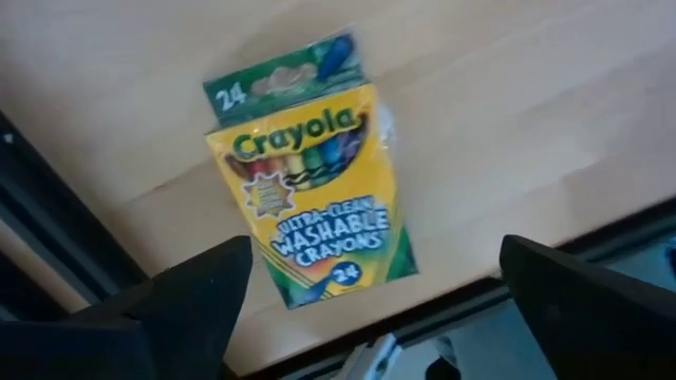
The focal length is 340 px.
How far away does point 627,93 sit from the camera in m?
0.178

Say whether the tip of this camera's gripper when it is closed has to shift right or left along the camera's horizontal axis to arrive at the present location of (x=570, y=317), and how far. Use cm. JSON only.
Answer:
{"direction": "right", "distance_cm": 4.0}

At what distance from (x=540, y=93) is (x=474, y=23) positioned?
51 millimetres

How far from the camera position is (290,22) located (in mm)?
150

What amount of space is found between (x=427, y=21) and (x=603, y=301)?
0.439 feet

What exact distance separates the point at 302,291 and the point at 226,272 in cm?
8.5

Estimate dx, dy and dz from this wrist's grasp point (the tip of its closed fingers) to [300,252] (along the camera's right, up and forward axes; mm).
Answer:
(-29, -8, 49)

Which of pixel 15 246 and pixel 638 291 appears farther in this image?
pixel 15 246

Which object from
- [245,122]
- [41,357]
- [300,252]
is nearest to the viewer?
[41,357]

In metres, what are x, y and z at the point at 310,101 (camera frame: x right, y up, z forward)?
(-0.012, 0.036, 0.135)

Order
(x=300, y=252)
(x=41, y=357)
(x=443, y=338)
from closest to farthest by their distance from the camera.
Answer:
(x=41, y=357) → (x=300, y=252) → (x=443, y=338)

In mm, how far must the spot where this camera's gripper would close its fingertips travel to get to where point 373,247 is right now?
51

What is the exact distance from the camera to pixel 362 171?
14.5 cm

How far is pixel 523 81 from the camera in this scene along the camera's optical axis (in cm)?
17.0

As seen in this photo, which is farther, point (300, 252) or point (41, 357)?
point (300, 252)

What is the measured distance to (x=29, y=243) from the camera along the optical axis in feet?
0.518

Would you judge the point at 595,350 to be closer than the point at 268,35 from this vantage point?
Yes

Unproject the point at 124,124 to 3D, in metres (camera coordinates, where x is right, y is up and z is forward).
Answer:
(-0.103, 0.033, 0.161)

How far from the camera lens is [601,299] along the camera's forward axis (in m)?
0.067

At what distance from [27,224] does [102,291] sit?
46 mm

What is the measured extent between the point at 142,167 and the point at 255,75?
75 mm

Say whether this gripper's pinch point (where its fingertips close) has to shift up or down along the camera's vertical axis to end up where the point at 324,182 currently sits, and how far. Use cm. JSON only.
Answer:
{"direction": "up", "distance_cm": 2.4}

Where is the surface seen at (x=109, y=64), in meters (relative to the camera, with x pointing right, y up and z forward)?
(-0.103, 0.057, 0.151)

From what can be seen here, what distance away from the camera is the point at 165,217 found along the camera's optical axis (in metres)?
0.183

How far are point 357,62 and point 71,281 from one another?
175 millimetres

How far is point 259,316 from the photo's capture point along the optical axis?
217 mm

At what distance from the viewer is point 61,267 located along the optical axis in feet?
0.539
